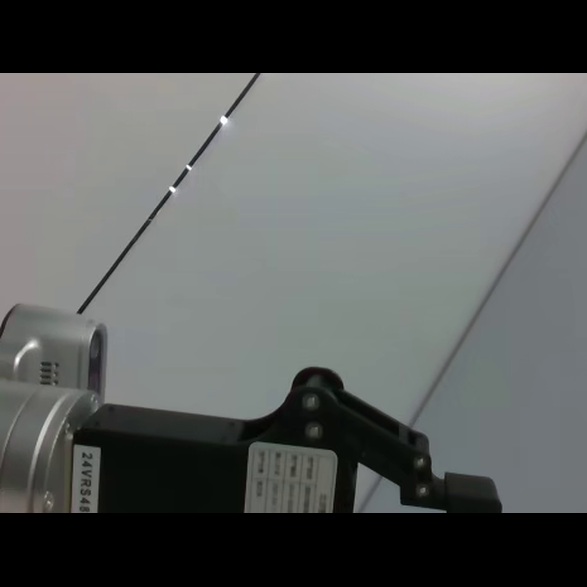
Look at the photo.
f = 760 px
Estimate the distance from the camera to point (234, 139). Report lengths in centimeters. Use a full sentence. Relative to the camera, point (234, 139) sits at a depth of 77.5 cm.
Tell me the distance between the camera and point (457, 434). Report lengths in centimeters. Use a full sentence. Judging by eye, point (457, 434) is 76.6 cm from the camera.
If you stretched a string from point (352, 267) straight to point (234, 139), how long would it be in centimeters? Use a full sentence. Measured in 3D, the distance from point (352, 267) to point (234, 139) is 18.0 cm.
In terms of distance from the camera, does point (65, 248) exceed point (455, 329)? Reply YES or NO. NO.
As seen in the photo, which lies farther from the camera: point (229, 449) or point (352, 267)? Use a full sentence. Of point (229, 449) and point (352, 267), the camera is farther from point (352, 267).
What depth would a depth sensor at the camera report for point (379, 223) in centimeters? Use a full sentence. From the viewpoint of this photo, point (379, 223) is 81.9 cm away.
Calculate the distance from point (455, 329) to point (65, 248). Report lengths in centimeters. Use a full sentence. In the real scene, point (455, 329) and point (65, 248) are separated by 41.7 cm, point to point.
